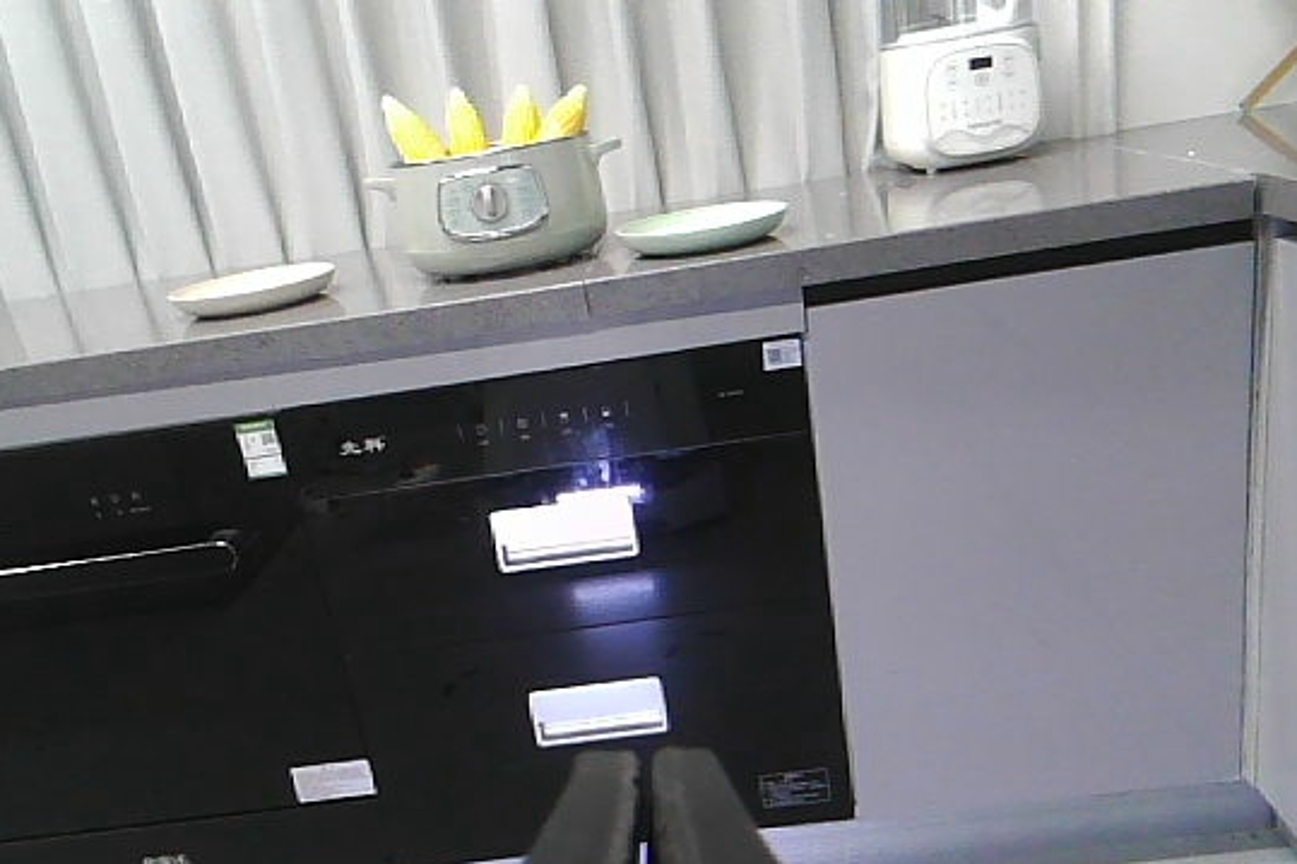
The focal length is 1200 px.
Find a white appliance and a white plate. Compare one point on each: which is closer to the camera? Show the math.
White appliance: pixel (961, 83), depth ≈ 156.4 cm
White plate: pixel (239, 294), depth ≈ 136.7 cm
Compare the depths: 136.7 < 156.4
Answer: white plate
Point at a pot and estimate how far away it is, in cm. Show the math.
Location: (520, 205)
Edges: (491, 150), (509, 267)
Span in pixels = √((509 − 491)² + (267 − 150)²) = 118 px
Physical span ≈ 12.4 cm
Distance from the camera = focal length × physical span / span in pixels = 1200 × 12.4 / 118 = 126.1 cm
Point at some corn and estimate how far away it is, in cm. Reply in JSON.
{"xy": [410, 131], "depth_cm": 141.2}
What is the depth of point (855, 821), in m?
1.52
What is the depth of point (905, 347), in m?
1.27
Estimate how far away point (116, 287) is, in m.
1.91
